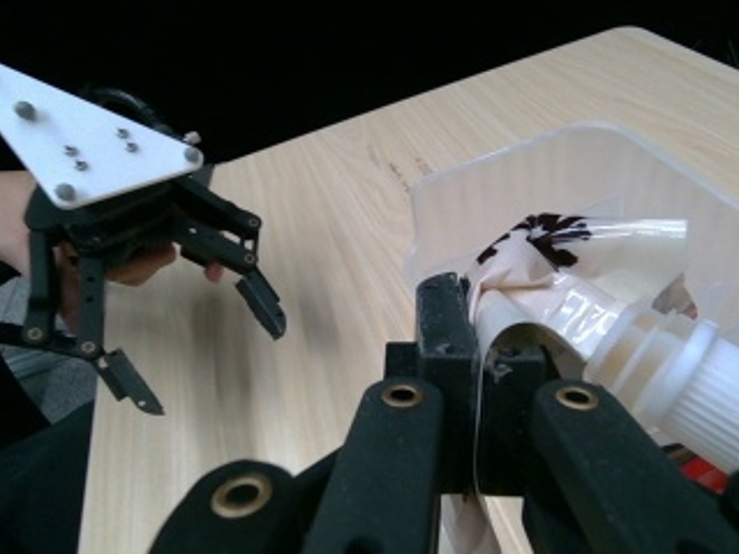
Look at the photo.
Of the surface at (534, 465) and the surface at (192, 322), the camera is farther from the surface at (192, 322).
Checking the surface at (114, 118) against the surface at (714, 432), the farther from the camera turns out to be the surface at (114, 118).
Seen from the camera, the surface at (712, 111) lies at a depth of 16 inches.
